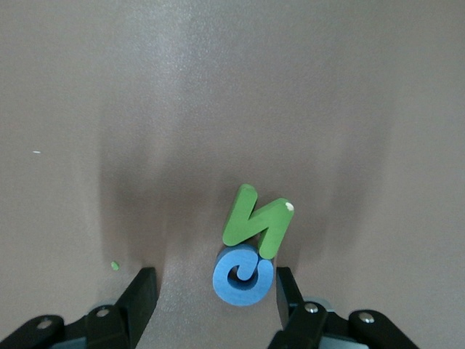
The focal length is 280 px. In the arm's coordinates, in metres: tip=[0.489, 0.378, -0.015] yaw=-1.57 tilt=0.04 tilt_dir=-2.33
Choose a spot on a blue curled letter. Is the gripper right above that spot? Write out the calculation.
Blue curled letter: pixel (243, 280)
Going straight down, the gripper lands at: (215, 278)
Error right in the picture ≈ 0.015 m
Error up in the picture ≈ 0.006 m
Picture right, in the arm's axes = (cos(yaw), sin(yaw)) = (cos(-1.57), sin(-1.57)) = (0.001, -1.000)
Picture up, in the arm's axes = (-sin(yaw), cos(yaw)) = (1.000, 0.001)
Move = error right × picture right + error up × picture up = 0.015 × (0.001, -1.000) + 0.006 × (1.000, 0.001) = (0.006, -0.015) m
Target = tip + move = (0.489, 0.378) + (0.006, -0.015) = (0.495, 0.363) m
Length of the move = √(0.006² + (-0.015)²) = 0.016 m
Lined up (within 0.02 m)? 0.016 < 0.02, so yes
